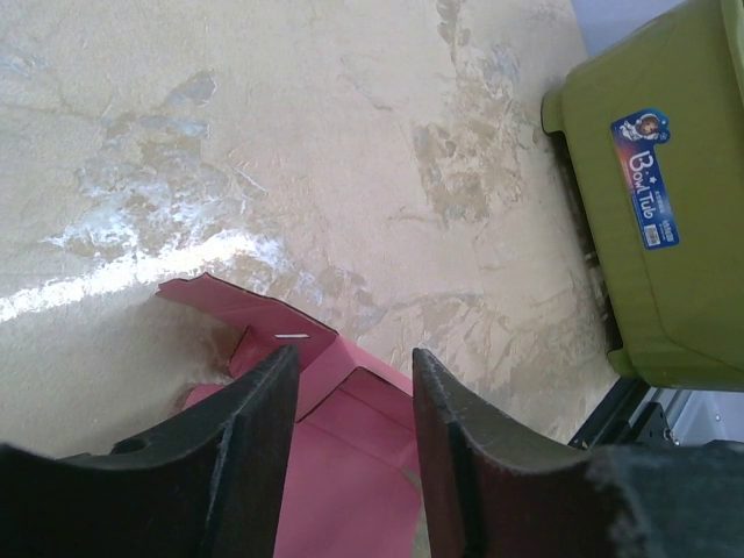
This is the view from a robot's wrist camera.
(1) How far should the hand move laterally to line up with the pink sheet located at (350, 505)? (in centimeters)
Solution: left 0.8
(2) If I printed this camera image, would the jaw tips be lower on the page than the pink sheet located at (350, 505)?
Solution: no
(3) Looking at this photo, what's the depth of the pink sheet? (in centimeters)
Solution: 24.7
